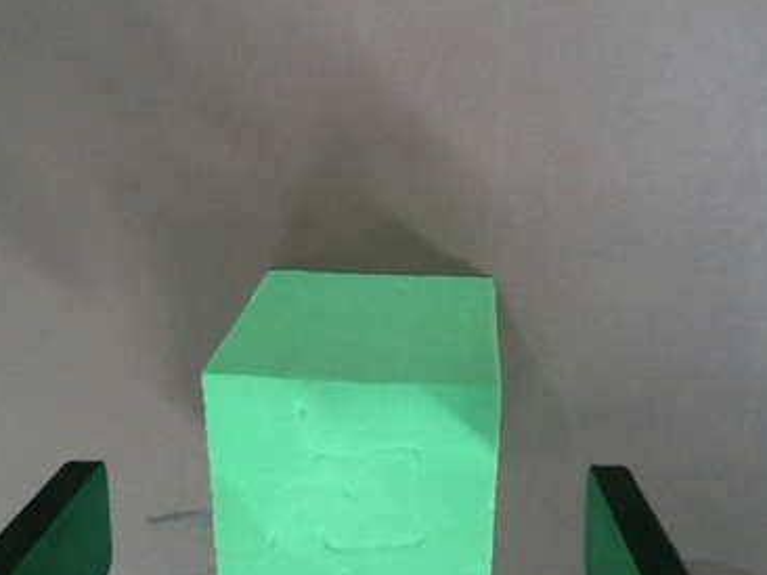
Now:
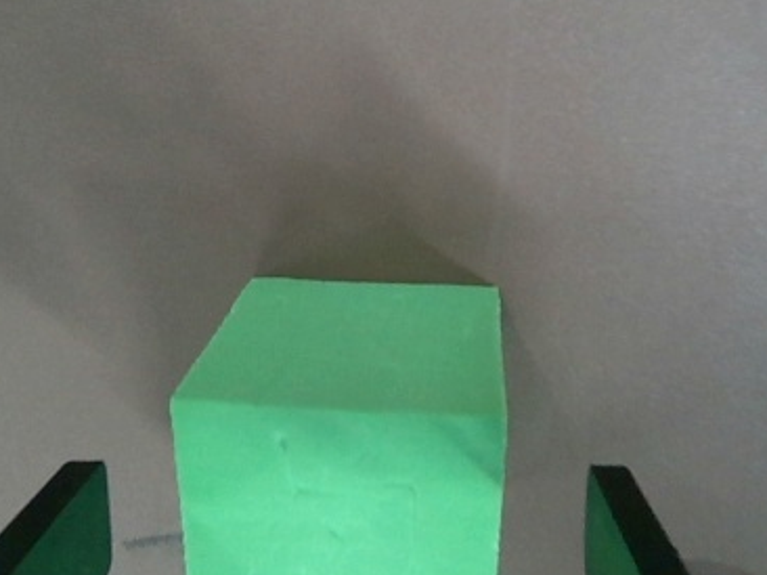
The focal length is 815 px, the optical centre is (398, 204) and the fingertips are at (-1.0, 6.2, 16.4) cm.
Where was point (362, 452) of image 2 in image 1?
[373, 420]
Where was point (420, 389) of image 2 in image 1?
[423, 364]
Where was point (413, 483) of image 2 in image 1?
[418, 448]
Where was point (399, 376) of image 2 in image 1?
[405, 353]
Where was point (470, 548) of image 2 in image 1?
[469, 506]
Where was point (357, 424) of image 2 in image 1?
[368, 395]
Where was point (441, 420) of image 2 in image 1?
[442, 391]
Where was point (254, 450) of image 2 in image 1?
[277, 418]
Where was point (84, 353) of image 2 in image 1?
[114, 339]
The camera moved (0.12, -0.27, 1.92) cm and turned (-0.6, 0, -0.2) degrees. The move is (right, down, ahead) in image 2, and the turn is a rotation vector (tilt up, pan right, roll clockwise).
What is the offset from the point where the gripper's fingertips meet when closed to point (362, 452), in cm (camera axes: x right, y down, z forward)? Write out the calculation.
Same point in image 1: (373, 420)
Lens distortion: small
With the camera's turn undone = (373, 420) rotated by (0.6, 0, 0.2) degrees = (372, 411)
Disparity in y = 411 − 452 = -41 px
Pixels from centre = 411 − 204 = 207 px
Depth = (focal length × move down − pixels from centre × move ahead) ÷ disparity = (815 × (-0.27) − 207 × 1.92) ÷ (-41) = (-220.05 − 397.44) ÷ (-41) = -617.49 ÷ (-41) = 15.1 cm
Right of the camera = (x − centre x) × depth ÷ focal length = (362 − 398) × 15.1 ÷ 815 = -0.7 cm
Down from the camera = (y − centre y) × depth ÷ focal length = (452 − 204) × 15.1 ÷ 815 = 4.6 cm
From the fingertips = (right, down, depth) − fingertips = (-0.7, 4.6, 15.1) − (-1.0, 6.2, 16.4) = (0.3, -1.6, -1.3) cm
Between the fingers? maybe
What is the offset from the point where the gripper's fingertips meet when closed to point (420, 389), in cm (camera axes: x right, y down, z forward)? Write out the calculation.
Same point in image 1: (423, 364)
Lens distortion: small
With the camera's turn undone = (423, 364) rotated by (0.6, 0, 0.2) degrees = (422, 355)
Disparity in y = 355 − 389 = -34 px
Pixels from centre = 355 − 204 = 151 px
Depth = (focal length × move down − pixels from centre × move ahead) ÷ disparity = (815 × (-0.27) − 151 × 1.92) ÷ (-34) = (-220.05 − 289.92) ÷ (-34) = -509.97 ÷ (-34) = 15.0 cm
Right of the camera = (x − centre x) × depth ÷ focal length = (420 − 398) × 15.0 ÷ 815 = 0.4 cm
Down from the camera = (y − centre y) × depth ÷ focal length = (389 − 204) × 15.0 ÷ 815 = 3.4 cm
From the fingertips = (right, down, depth) − fingertips = (0.4, 3.4, 15.0) − (-1.0, 6.2, 16.4) = (1.4, -2.8, -1.4) cm
Between the fingers? no
